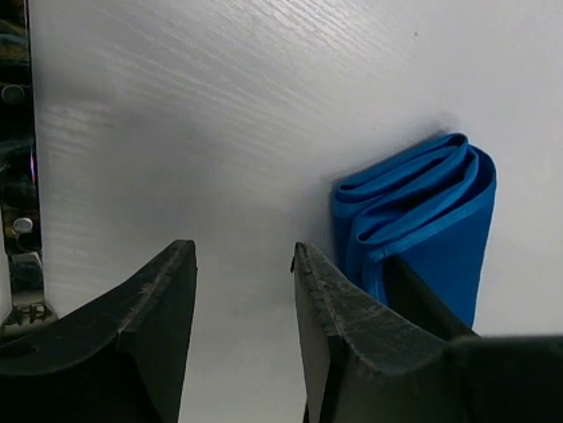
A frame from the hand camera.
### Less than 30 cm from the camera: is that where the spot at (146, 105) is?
yes

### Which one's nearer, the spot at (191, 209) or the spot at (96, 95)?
the spot at (96, 95)

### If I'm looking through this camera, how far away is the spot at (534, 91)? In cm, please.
about 28.1 cm

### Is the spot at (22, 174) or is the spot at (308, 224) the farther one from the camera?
the spot at (308, 224)

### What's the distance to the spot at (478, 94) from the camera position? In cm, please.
about 26.1 cm

